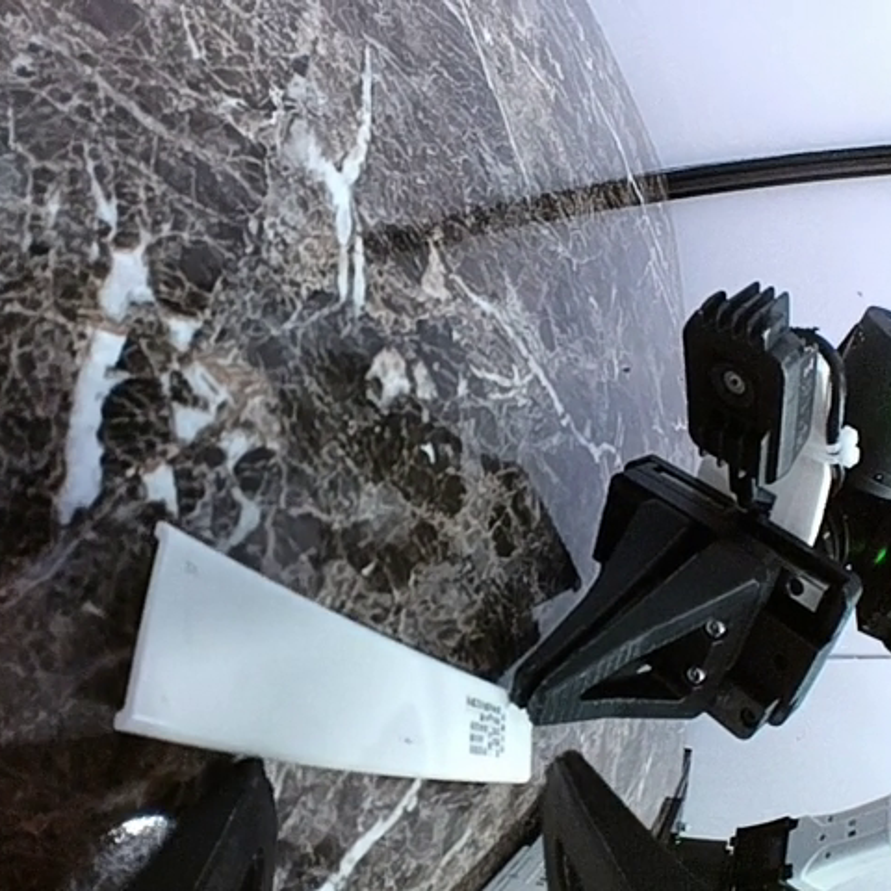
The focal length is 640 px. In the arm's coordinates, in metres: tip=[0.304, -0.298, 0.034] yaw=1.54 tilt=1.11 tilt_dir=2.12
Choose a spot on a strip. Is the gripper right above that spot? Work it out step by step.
Strip: at (309, 674)
Where the gripper would land: (307, 759)
Offset right in the image ~ 0.002 m
Offset up in the image ~ 0.016 m
Image right, in the arm's axes = (cos(yaw), sin(yaw)) = (cos(1.54), sin(1.54)) = (0.031, 1.000)
Image up, in the arm's axes = (-sin(yaw), cos(yaw)) = (-1.000, 0.031)
Move = offset right * image right + offset up * image up = 0.002 * (0.031, 1.000) + 0.016 * (-1.000, 0.031) = (-0.016, 0.002) m
Target = tip + move = (0.304, -0.298) + (-0.016, 0.002) = (0.288, -0.296) m
Distance to move = sqrt((-0.016)**2 + 0.002**2) = 0.016 m
Lined up (within 0.02 m)? 0.016 < 0.02, so yes
